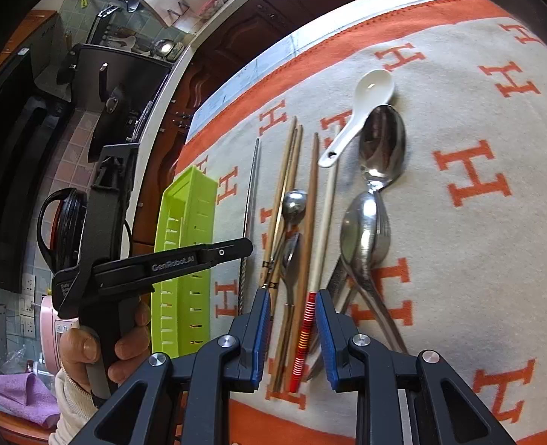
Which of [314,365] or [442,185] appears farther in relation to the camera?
[314,365]

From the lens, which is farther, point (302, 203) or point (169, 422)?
point (302, 203)

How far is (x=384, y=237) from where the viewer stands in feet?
0.461

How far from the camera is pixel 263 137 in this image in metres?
0.281

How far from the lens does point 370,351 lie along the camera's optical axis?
0.063 metres

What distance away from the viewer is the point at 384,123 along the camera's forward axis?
0.469 ft

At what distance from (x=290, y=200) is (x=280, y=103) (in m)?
0.153

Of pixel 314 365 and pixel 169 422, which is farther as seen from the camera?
pixel 314 365

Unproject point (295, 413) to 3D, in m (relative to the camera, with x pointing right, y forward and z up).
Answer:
(0.016, 0.152, -0.168)

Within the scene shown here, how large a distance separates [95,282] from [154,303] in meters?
0.242

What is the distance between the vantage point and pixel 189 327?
0.244 metres

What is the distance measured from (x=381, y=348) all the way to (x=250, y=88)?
0.410 m

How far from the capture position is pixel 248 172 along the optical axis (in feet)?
0.929

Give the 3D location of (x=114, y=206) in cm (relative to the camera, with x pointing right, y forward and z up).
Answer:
(-10.9, 13.0, 1.3)

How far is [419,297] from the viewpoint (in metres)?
0.120

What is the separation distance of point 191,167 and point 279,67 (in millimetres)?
210

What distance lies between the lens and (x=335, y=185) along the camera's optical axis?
0.621 feet

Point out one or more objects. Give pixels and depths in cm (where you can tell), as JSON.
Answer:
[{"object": "counter", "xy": [238, 76], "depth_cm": 42.9}, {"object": "purple cloth", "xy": [13, 398]}, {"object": "tiled floor", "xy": [81, 133]}]
